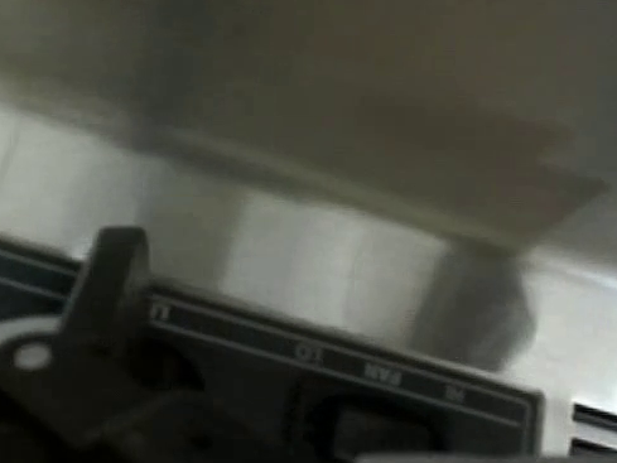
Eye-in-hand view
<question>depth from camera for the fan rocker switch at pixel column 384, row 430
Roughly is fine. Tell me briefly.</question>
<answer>172 millimetres, roughly.</answer>
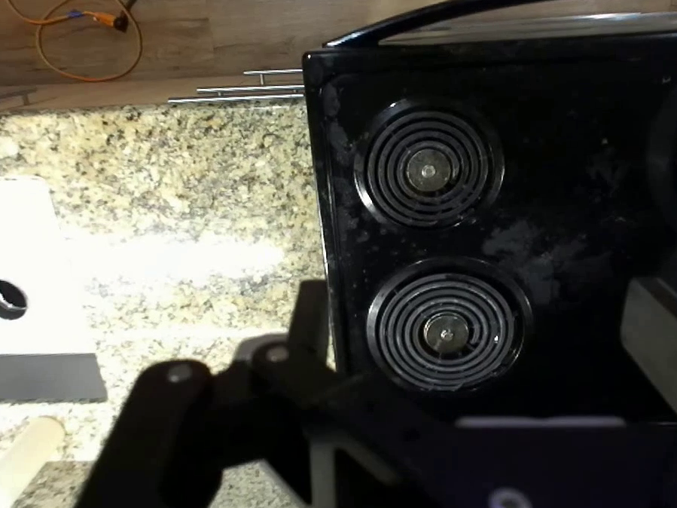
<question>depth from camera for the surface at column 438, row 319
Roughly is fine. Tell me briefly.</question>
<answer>766 millimetres, roughly.</answer>
